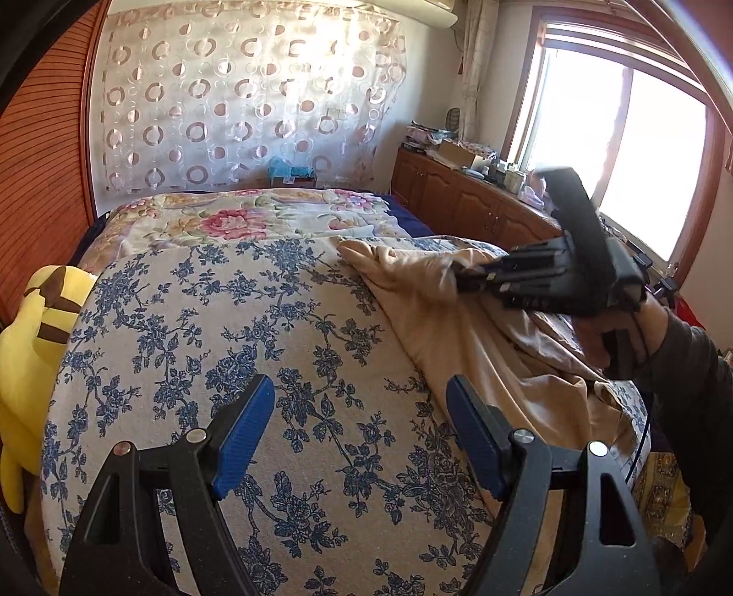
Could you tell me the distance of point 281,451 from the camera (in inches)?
6.30

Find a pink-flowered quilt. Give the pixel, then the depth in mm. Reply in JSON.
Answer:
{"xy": [237, 220], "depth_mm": 987}

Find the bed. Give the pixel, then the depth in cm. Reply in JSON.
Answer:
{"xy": [192, 330], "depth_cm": 21.7}

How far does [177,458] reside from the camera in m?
0.058

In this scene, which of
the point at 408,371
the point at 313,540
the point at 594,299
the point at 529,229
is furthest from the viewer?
the point at 529,229

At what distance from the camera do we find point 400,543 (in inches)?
4.88

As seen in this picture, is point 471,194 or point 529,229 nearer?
point 529,229

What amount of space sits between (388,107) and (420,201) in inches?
31.30

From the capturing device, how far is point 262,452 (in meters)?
0.156

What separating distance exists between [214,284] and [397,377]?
205 millimetres

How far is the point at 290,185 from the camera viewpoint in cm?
167.9

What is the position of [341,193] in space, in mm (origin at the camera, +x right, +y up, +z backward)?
(-91, 600, -1394)

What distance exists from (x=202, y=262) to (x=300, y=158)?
1.843m

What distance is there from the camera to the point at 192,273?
0.274 metres

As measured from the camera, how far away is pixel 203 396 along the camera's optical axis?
0.574 ft

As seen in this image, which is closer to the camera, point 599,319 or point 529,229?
point 599,319

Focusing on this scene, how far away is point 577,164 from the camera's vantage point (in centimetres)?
122.9

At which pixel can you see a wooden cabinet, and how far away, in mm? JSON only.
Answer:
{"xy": [457, 201], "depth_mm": 1646}

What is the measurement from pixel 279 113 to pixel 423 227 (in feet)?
4.204

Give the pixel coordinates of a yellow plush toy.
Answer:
[32, 343]

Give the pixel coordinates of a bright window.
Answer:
(618, 151)

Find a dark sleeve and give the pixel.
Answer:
(687, 367)

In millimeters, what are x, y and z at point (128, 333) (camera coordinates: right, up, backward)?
(-209, -22, -194)
